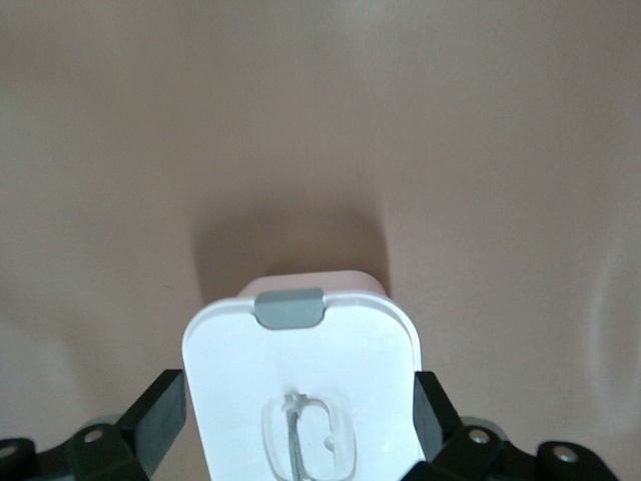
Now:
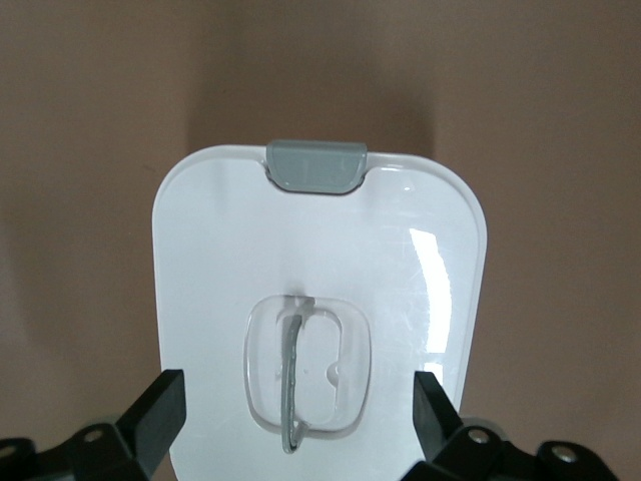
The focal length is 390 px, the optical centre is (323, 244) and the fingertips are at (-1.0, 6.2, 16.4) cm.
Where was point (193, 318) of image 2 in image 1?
[223, 419]
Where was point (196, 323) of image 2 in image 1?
[225, 422]
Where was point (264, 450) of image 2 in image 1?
out of view
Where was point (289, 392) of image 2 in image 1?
[296, 455]
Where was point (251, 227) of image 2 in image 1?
[253, 355]
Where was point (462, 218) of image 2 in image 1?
[396, 331]
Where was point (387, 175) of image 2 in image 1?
[339, 310]
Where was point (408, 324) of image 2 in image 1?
[374, 404]
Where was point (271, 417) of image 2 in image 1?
[290, 478]
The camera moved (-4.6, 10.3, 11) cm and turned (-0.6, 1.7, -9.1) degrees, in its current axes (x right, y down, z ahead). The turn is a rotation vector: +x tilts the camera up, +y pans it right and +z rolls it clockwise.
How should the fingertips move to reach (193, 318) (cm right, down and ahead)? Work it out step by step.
Match in image 1: (223, 419)
Lens distortion: small
With the camera's turn undone = (223, 419) rotated by (0.6, -1.7, 9.1) degrees = (185, 397)
Parallax in y = 397 − 318 = 79 px
Pixels from centre = 397 − 244 = 153 px
Depth = (focal length × move down − pixels from centre × move ahead) / parallax = (390 × 10.3 − 153 × 11) / 79 = (4017 − 1683) / 79 = 2334 / 79 = 29.5 cm
Right of the camera = (x − centre x) × depth / focal length = (193 − 323) × 29.5 / 390 = -9.8 cm
Down from the camera = (y − centre y) × depth / focal length = (318 − 244) × 29.5 / 390 = 5.6 cm
Offset = (right, down, depth) − fingertips = (-9.8, 5.6, 29.5) − (-1.0, 6.2, 16.4) = (-8.8, -0.6, 13.1) cm
Between the fingers? no
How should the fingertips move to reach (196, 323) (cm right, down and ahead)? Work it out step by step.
Match in image 1: (225, 422)
Lens distortion: small
With the camera's turn undone = (225, 422) rotated by (0.6, -1.7, 9.1) degrees = (186, 400)
Parallax in y = 400 − 323 = 77 px
Pixels from centre = 400 − 244 = 156 px
Depth = (focal length × move down − pixels from centre × move ahead) / parallax = (390 × 10.3 − 156 × 11) / 77 = (4017 − 1716) / 77 = 2301 / 77 = 29.9 cm
Right of the camera = (x − centre x) × depth / focal length = (196 − 323) × 29.9 / 390 = -9.7 cm
Down from the camera = (y − centre y) × depth / focal length = (323 − 244) × 29.9 / 390 = 6.1 cm
Offset = (right, down, depth) − fingertips = (-9.7, 6.1, 29.9) − (-1.0, 6.2, 16.4) = (-8.7, -0.1, 13.5) cm
Between the fingers? no
